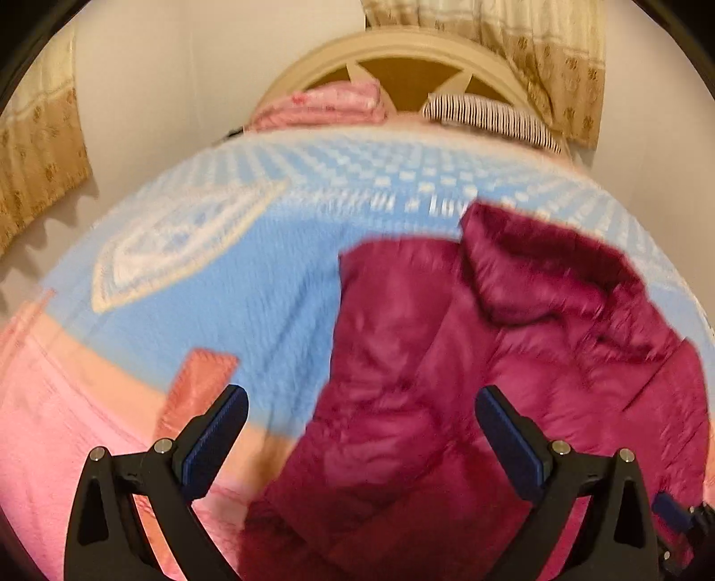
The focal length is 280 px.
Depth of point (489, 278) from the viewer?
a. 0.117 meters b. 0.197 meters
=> b
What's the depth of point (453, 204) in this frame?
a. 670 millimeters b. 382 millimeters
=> b
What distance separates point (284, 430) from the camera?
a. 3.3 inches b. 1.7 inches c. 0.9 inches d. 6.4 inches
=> d
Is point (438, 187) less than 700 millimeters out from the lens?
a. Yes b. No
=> a
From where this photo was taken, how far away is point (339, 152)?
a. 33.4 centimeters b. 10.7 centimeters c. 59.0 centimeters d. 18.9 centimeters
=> c
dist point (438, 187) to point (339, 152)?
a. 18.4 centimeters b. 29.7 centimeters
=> b
